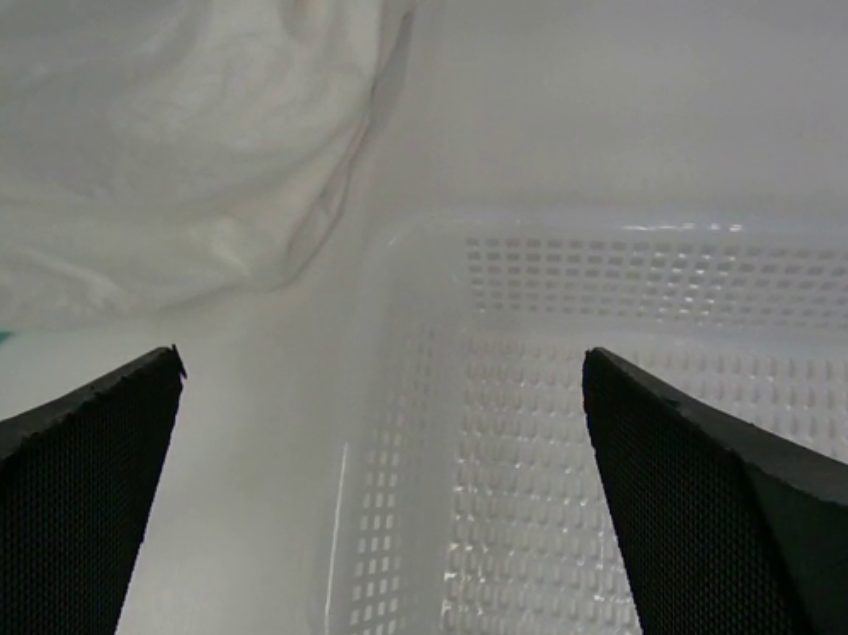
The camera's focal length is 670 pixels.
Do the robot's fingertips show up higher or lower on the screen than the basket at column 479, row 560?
The robot's fingertips are higher in the frame.
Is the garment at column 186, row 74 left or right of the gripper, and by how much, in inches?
5.1 inches left to line up with the garment at column 186, row 74.
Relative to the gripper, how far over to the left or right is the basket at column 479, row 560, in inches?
That's 2.1 inches right.
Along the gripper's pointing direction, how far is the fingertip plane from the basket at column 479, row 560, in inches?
1.4 inches or so.
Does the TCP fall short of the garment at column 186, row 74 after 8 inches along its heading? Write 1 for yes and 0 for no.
1
